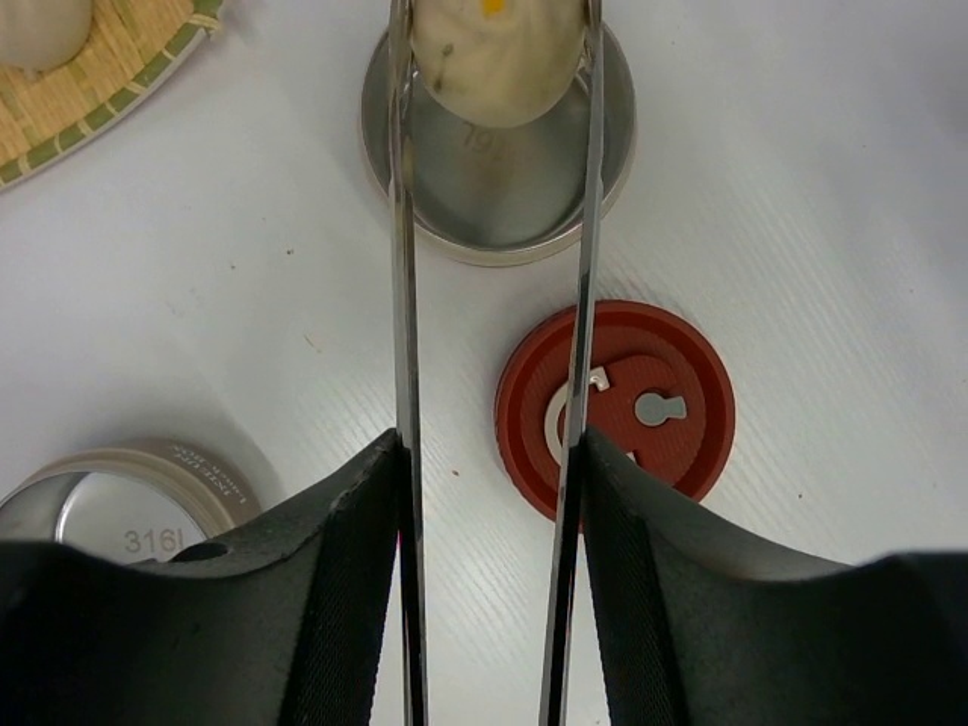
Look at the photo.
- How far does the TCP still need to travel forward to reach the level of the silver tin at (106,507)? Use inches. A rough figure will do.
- 2 inches.
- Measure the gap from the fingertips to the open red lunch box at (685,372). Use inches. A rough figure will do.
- 7 inches.
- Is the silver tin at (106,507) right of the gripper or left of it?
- Left.
